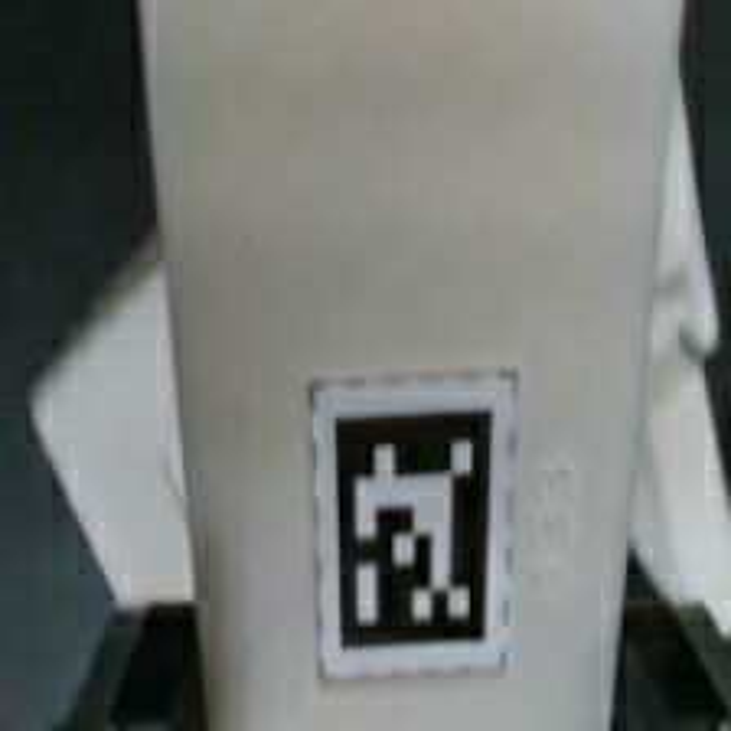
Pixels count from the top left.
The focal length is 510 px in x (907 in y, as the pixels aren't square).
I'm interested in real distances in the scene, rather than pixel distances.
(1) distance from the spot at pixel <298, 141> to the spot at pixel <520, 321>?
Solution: about 3.0 cm
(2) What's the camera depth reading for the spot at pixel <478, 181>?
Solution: about 6.2 cm
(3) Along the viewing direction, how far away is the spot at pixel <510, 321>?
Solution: about 6.5 cm
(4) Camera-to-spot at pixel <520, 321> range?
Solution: about 6.5 cm
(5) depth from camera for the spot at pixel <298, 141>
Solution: about 6.1 cm
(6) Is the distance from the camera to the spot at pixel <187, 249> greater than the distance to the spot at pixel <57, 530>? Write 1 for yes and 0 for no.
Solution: 0
